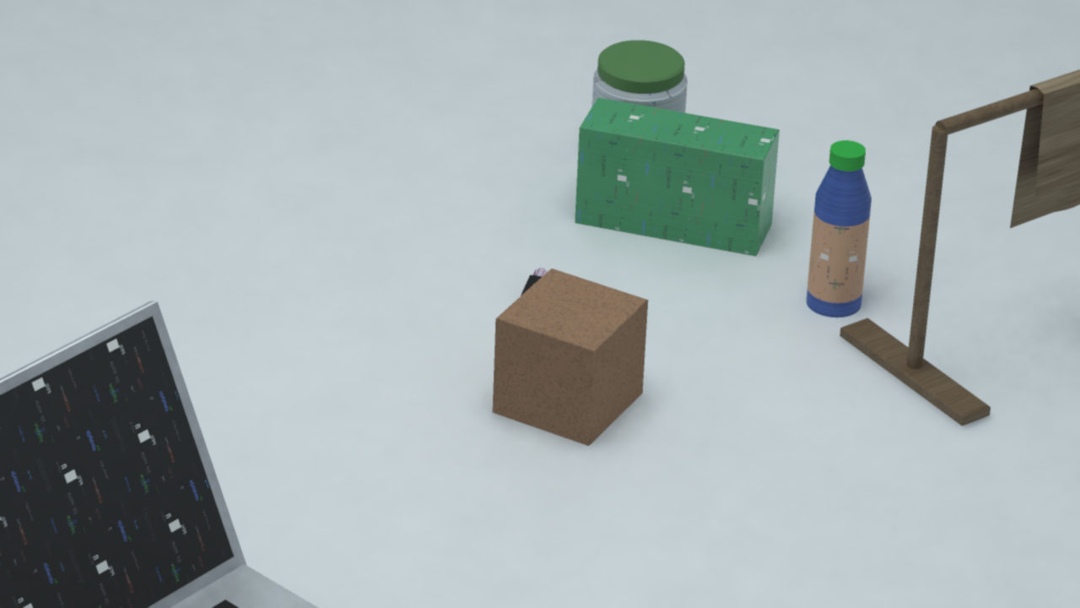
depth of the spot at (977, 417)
Along the camera's viewing axis, the spot at (977, 417) is 294 centimetres out.
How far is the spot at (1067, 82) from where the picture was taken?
Looking through the camera, the spot at (1067, 82) is about 292 centimetres away.
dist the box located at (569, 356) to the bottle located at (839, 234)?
Straight-line distance, the box located at (569, 356) to the bottle located at (839, 234): 30 centimetres.
